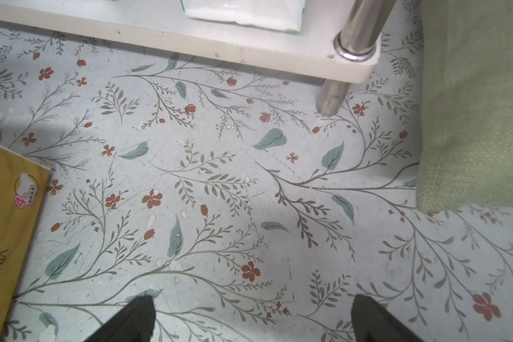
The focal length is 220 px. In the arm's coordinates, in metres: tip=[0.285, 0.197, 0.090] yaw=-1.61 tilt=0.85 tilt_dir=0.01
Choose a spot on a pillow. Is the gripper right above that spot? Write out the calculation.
Pillow: at (492, 47)
Where the gripper would land: (257, 297)
Error right in the picture ≈ 0.148 m
Error up in the picture ≈ 0.139 m
Picture right, in the arm's axes = (cos(yaw), sin(yaw)) = (cos(-1.61), sin(-1.61)) = (-0.039, -0.999)
Picture up, in the arm's axes = (-sin(yaw), cos(yaw)) = (0.999, -0.039)
Move = error right * picture right + error up * picture up = 0.148 * (-0.039, -0.999) + 0.139 * (0.999, -0.039) = (0.133, -0.153) m
New position = tip + move = (0.285, 0.197) + (0.133, -0.153) = (0.418, 0.044) m
Distance to move = sqrt(0.133^2 + (-0.153)^2) = 0.203 m
Lined up (within 0.02 m)? 0.203 >= 0.02, so no
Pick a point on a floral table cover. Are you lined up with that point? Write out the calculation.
Floral table cover: at (224, 202)
Where the gripper would land: (257, 297)
Error right in the picture ≈ -0.030 m
Error up in the picture ≈ 0.071 m
Picture right, in the arm's axes = (cos(yaw), sin(yaw)) = (cos(-1.61), sin(-1.61)) = (-0.039, -0.999)
Picture up, in the arm's axes = (-sin(yaw), cos(yaw)) = (0.999, -0.039)
Move = error right * picture right + error up * picture up = -0.030 * (-0.039, -0.999) + 0.071 * (0.999, -0.039) = (0.072, 0.027) m
New position = tip + move = (0.285, 0.197) + (0.072, 0.027) = (0.357, 0.224) m
Distance to move = sqrt(0.072^2 + 0.027^2) = 0.077 m
Lined up (within 0.02 m)? 0.077 >= 0.02, so no
